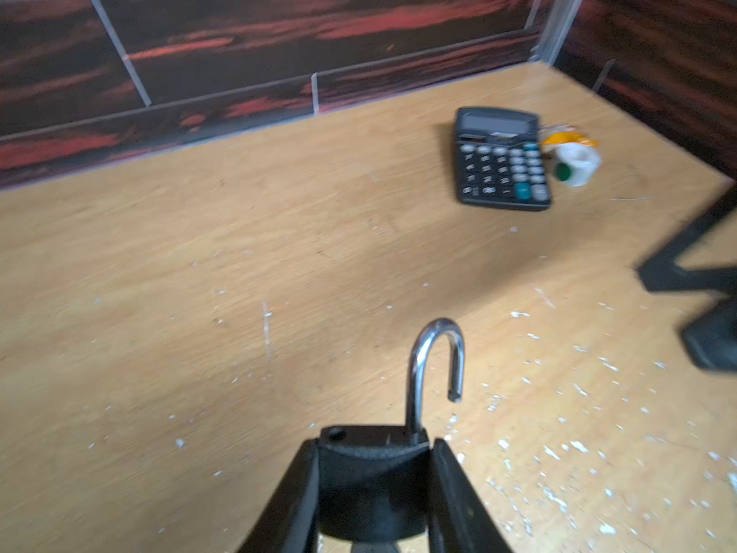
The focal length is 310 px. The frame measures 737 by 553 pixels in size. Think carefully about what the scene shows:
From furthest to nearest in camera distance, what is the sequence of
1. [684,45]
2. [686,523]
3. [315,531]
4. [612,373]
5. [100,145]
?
[684,45], [100,145], [612,373], [686,523], [315,531]

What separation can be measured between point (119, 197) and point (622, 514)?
1.850ft

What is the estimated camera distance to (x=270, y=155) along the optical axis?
1.405ft

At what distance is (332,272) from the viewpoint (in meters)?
0.326

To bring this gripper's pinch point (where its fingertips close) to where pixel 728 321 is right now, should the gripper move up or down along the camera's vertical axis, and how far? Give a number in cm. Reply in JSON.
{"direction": "up", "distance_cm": 4.1}

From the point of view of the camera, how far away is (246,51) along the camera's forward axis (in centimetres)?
41.4

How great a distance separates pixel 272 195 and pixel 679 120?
0.661 m

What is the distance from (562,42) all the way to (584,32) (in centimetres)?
4.2

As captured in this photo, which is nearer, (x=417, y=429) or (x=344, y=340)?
(x=417, y=429)

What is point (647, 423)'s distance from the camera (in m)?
0.253

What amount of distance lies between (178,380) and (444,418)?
223mm

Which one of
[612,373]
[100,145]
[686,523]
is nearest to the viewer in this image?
[686,523]

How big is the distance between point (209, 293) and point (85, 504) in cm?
16.5

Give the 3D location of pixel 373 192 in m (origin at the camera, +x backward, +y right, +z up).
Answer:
(-0.396, 0.007, 0.099)

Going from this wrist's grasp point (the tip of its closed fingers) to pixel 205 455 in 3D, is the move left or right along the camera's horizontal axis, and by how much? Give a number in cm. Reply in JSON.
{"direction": "left", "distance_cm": 12.3}

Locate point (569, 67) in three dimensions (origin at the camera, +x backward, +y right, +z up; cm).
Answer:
(-63.5, 41.0, 39.9)

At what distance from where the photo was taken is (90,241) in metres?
0.337

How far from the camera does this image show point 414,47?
520 mm

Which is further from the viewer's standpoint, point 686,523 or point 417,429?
point 686,523

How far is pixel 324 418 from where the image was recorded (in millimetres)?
248

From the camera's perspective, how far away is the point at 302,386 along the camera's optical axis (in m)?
0.261

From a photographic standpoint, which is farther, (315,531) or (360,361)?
(360,361)

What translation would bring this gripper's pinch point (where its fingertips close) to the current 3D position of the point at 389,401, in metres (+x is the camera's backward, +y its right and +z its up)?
(-0.164, 0.018, -0.045)

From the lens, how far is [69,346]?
0.274m

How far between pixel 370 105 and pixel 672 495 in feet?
1.795

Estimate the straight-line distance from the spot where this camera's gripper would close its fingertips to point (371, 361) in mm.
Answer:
183

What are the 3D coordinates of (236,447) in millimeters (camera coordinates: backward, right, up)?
(-235, -100, -122)
